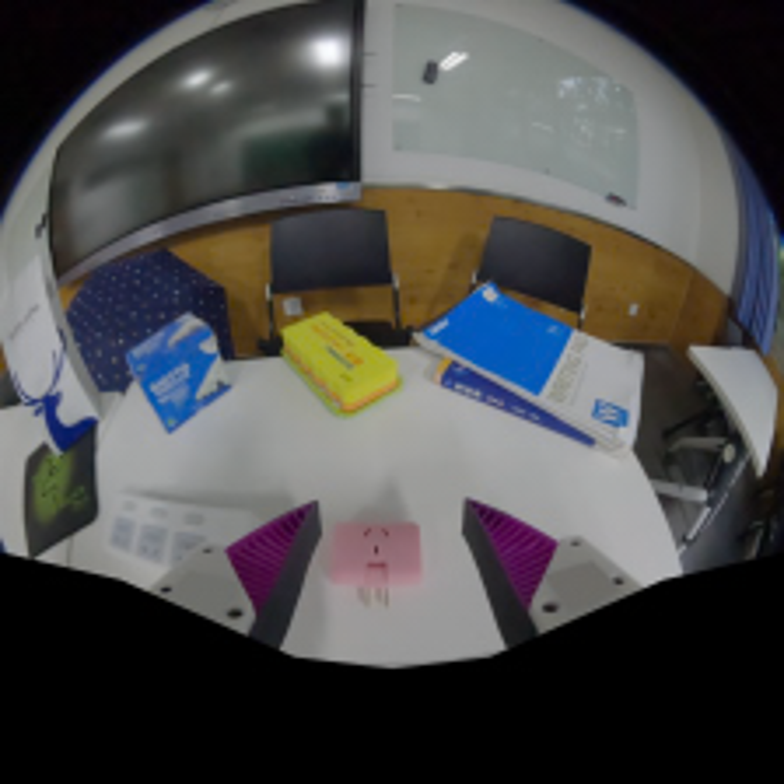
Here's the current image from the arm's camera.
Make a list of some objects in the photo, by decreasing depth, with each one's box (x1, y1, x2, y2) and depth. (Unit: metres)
1. black chair: [472, 217, 592, 326], 1.006 m
2. black chair: [259, 210, 410, 354], 0.976 m
3. thick blue book: [424, 284, 574, 396], 0.402 m
4. thick blue book: [434, 360, 595, 444], 0.361 m
5. yellow box: [280, 312, 399, 413], 0.337 m
6. blue and white book: [416, 284, 644, 452], 0.334 m
7. blue box: [126, 315, 231, 430], 0.283 m
8. pink plug adapter: [329, 522, 420, 602], 0.194 m

